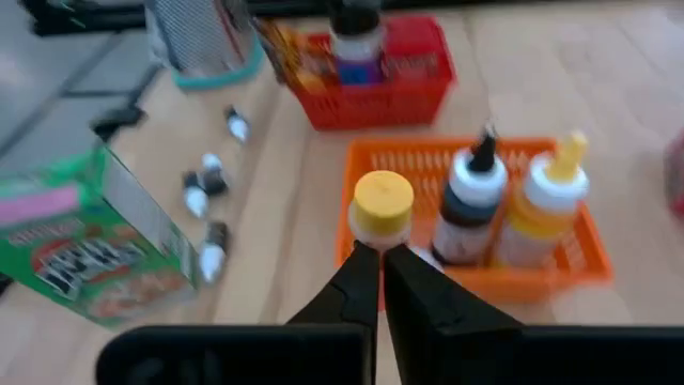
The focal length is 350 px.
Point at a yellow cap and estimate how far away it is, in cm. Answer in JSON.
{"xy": [383, 190], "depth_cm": 9.9}
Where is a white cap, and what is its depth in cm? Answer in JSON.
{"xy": [478, 187], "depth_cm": 18.5}
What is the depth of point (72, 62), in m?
2.36
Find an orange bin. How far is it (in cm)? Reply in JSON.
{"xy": [417, 156], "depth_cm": 26.8}
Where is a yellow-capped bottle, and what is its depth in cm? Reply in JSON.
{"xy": [552, 191], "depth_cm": 17.4}
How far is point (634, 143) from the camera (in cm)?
31.3
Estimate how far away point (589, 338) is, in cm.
3.4
